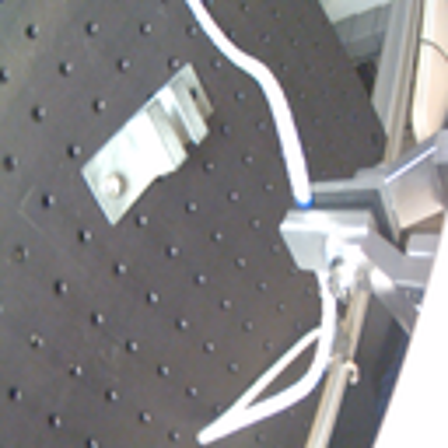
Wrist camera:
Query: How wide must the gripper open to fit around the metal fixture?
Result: The physical width of the metal fixture comes out to 1.5 in.
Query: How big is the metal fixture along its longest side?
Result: The physical length of the metal fixture comes to roughly 3.5 in.
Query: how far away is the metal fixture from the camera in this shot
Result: The distance from the camera to the metal fixture is 7.7 in.
